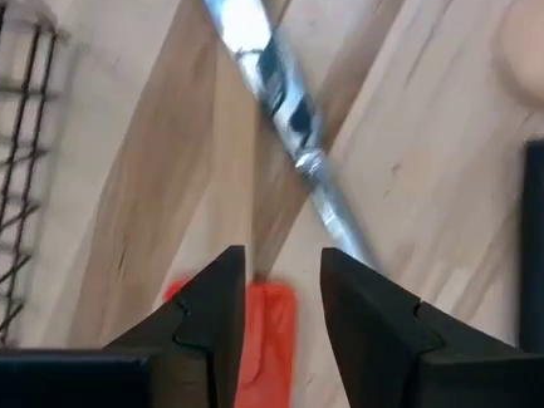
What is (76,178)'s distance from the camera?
189 mm

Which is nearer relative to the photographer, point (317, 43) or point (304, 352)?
point (317, 43)

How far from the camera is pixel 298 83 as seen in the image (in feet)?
0.59

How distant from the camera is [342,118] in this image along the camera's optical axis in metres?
0.19

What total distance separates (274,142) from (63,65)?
0.10 metres

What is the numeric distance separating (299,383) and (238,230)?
0.09 meters

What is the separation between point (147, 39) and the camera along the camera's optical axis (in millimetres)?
180

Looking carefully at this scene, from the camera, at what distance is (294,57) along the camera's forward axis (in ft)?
0.60

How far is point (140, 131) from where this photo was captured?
7.35 inches

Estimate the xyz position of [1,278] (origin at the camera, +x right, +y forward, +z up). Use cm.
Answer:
(-13.6, 19.5, -3.7)

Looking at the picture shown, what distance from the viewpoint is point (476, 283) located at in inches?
8.07

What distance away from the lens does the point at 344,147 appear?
19.1cm

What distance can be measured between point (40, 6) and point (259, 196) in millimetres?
132

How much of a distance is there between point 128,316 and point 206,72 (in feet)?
0.41

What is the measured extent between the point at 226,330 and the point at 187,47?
0.473 feet

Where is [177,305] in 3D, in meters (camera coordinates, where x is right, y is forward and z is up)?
(-0.017, 0.071, -0.018)

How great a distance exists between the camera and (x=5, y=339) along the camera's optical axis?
20.1cm

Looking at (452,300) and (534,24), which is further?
(452,300)

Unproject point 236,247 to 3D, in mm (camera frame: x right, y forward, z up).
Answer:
(-9, 105, -11)

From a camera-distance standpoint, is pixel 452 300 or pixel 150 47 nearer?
pixel 150 47

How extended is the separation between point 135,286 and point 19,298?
60mm
